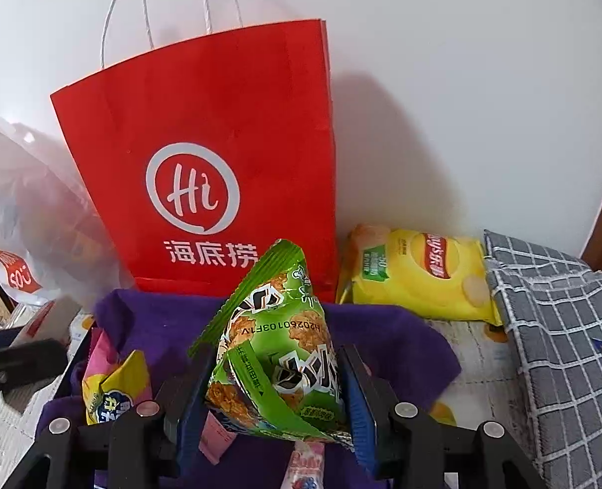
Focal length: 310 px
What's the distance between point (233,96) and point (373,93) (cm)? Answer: 17.5 cm.
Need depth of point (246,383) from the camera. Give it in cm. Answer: 8.0 cm.
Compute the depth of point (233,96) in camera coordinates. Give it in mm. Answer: 177 mm.
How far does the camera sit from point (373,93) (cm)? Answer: 28.9 cm.
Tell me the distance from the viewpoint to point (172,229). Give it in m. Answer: 0.257 m.
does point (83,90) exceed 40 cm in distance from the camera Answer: No.
